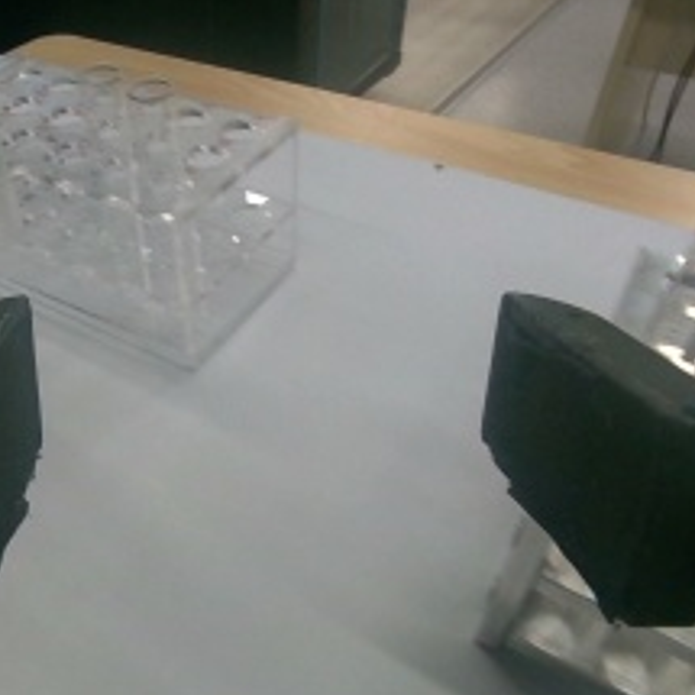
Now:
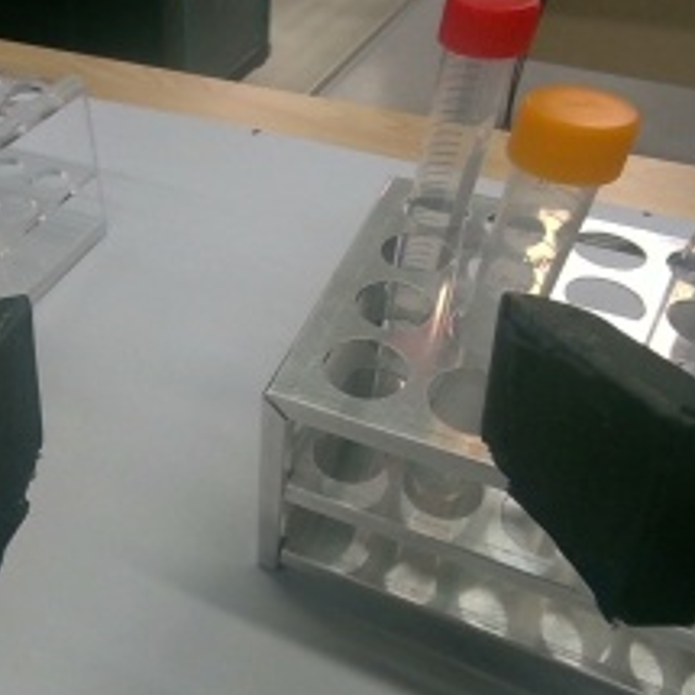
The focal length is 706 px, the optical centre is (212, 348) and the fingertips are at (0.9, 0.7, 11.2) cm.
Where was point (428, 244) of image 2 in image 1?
[686, 327]
